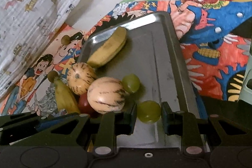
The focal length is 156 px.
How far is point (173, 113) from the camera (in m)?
0.098
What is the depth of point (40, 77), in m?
0.345
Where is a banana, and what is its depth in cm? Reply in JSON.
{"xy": [108, 47], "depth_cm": 26.9}
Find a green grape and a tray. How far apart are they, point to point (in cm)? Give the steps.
Green grape: at (148, 111), depth ~ 13.0 cm
Tray: at (163, 58), depth ~ 24.1 cm
Gap across the image ~ 5.8 cm
Depth gap = 24.1 - 13.0 = 11.1 cm
Total distance = sqrt(gap across the image**2 + depth gap**2) = sqrt(5.8**2 + 11.1**2) = 12.5 cm
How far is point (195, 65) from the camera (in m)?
0.216
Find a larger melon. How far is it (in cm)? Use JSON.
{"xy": [106, 95], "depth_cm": 17.8}
